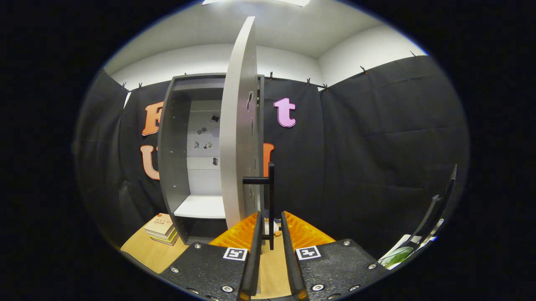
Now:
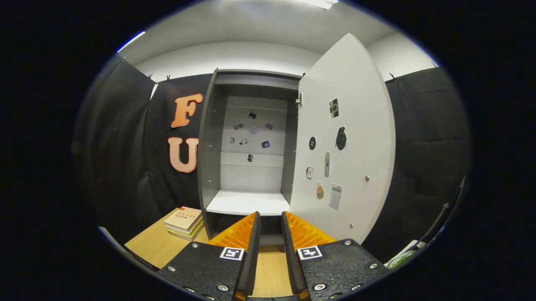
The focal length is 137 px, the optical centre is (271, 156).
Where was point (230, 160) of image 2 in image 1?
[196, 165]
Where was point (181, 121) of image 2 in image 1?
[151, 129]
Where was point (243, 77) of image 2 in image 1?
[199, 82]
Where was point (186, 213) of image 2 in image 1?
[163, 219]
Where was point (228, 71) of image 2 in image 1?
[186, 77]
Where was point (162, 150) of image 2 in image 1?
[136, 159]
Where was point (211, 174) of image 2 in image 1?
[176, 180]
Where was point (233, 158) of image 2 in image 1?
[199, 163]
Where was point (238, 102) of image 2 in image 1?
[201, 106]
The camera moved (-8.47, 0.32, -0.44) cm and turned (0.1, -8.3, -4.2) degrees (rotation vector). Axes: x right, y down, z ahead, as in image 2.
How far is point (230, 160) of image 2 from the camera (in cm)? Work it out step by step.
In image 1: (196, 165)
Lens distortion: too large to triangulate
Depth by eye ≈ 69.9 cm
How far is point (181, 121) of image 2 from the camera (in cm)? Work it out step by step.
In image 1: (151, 129)
Lens distortion: too large to triangulate
Depth by eye ≈ 75.1 cm
